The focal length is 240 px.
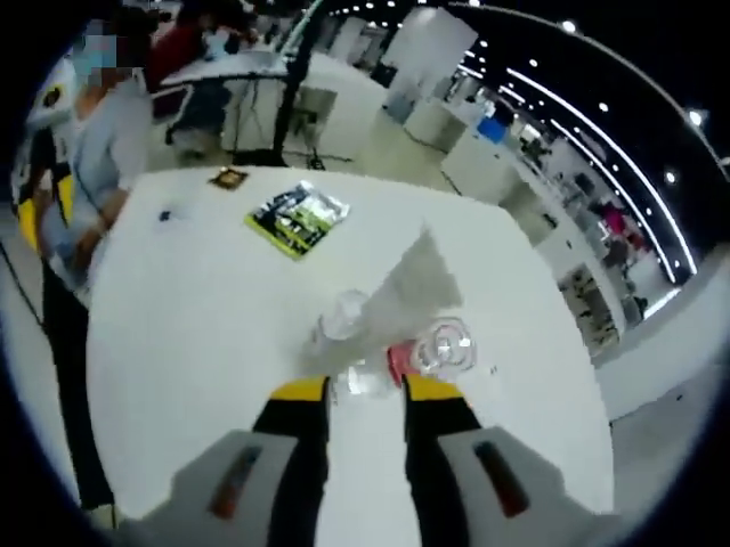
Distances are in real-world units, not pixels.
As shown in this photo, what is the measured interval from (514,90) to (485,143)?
3814 mm

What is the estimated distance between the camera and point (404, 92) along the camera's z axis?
3.183 m

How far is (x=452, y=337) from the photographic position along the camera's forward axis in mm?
142

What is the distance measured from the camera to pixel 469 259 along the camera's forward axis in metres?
0.501

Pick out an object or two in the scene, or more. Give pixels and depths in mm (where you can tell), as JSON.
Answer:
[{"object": "tall white column", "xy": [429, 55]}, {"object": "person", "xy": [86, 171]}, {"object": "clear cap", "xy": [342, 313]}, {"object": "red-collared bottle", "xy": [439, 349], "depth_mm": 141}]

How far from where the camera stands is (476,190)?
233.9 centimetres

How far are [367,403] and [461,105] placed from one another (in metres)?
3.524

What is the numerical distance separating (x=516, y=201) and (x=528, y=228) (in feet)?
2.710

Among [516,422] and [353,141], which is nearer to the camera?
[516,422]

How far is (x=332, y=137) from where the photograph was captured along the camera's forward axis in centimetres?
176.3

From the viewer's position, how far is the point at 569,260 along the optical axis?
57.31 inches

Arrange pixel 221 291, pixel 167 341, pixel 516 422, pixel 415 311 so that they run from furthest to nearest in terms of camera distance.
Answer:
pixel 516 422 → pixel 221 291 → pixel 167 341 → pixel 415 311

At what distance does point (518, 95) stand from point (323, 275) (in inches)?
251.03

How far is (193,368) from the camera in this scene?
192 millimetres

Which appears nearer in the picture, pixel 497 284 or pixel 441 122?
pixel 497 284

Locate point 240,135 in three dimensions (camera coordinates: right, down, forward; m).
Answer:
(-0.980, -1.054, 1.444)

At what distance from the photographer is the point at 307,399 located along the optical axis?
84mm

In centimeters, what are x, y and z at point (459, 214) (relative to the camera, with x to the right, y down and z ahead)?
(25.4, -15.4, 61.0)
